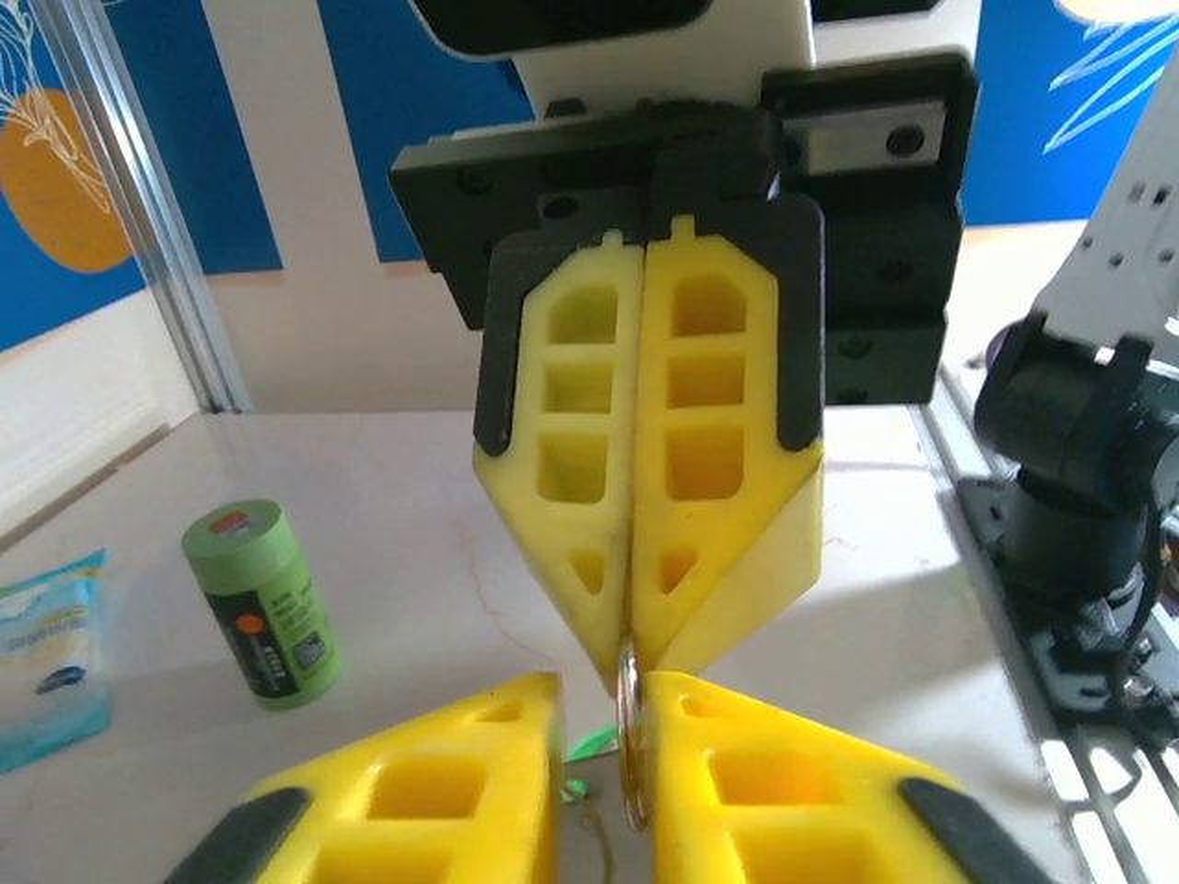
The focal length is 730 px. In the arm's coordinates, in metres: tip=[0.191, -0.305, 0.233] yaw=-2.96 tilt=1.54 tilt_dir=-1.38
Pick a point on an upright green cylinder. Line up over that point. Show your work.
Upright green cylinder: at (264, 604)
Spot straight below the gripper: (602, 710)
Offset right in the image: about -0.188 m
Offset up in the image: about 0.213 m
Image right, in the arm's axes = (cos(yaw), sin(yaw)) = (cos(-2.96), sin(-2.96)) = (-0.984, -0.181)
Image up, in the arm's axes = (-sin(yaw), cos(yaw)) = (0.181, -0.984)
Move = offset right * image right + offset up * image up = -0.188 * (-0.984, -0.181) + 0.213 * (0.181, -0.984) = (0.224, -0.176) m
New position = tip + move = (0.191, -0.305) + (0.224, -0.176) = (0.415, -0.481) m
Length of the move = sqrt(0.224^2 + (-0.176)^2) = 0.285 m
Already lined up (within 0.02 m)? 0.285 >= 0.02, so no
